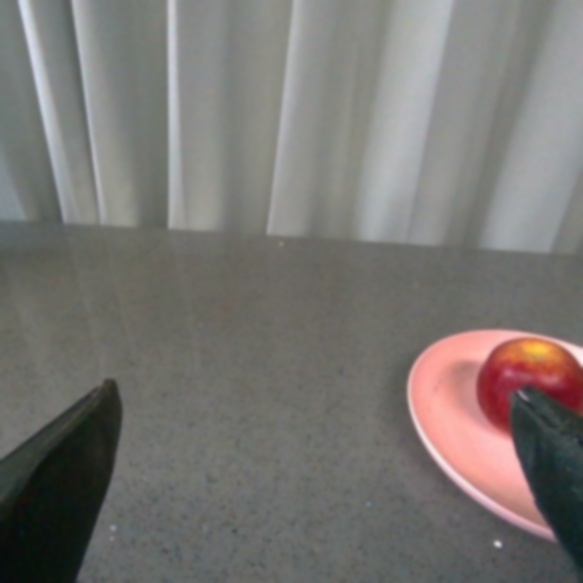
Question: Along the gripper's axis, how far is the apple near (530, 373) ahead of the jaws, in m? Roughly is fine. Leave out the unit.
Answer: 0.21

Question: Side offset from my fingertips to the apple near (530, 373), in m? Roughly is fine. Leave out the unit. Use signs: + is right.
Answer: 0.19

